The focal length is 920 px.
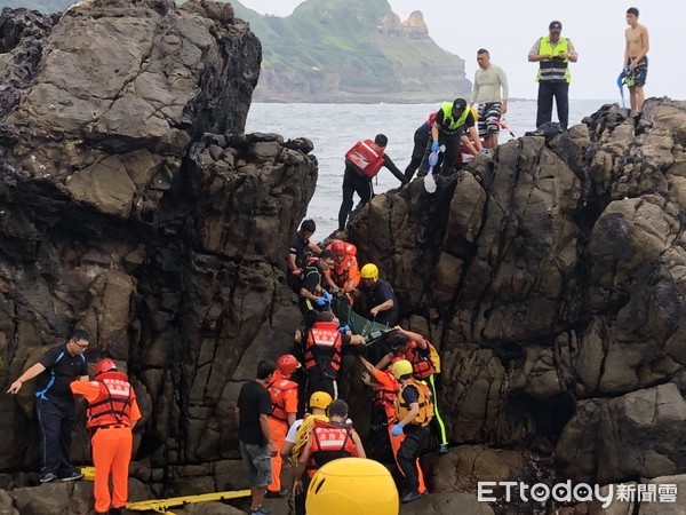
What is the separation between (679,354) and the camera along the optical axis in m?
16.7

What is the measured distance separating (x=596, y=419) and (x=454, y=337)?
3.19m

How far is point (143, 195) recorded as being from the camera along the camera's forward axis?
15.7 metres

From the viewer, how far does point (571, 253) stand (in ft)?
59.6

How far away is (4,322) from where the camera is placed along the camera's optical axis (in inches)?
589

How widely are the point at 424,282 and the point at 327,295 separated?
2.36 metres

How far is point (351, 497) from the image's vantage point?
6062 mm

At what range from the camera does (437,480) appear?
17.5m

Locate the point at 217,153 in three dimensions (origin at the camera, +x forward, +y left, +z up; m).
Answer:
(16.39, 2.22, 1.84)

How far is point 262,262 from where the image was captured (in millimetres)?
16719

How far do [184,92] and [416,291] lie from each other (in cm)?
617

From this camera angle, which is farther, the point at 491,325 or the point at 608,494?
the point at 491,325

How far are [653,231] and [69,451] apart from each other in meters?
11.0

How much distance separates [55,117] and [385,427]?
7.99 meters

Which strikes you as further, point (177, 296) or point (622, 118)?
point (622, 118)

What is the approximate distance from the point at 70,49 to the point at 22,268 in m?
3.86

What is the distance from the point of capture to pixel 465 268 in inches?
724

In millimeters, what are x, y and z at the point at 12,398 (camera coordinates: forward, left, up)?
(14977, 5368, -2290)

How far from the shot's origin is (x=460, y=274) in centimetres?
1841

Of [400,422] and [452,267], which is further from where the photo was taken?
[452,267]

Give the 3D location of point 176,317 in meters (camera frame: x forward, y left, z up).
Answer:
(16.66, 3.00, -1.08)
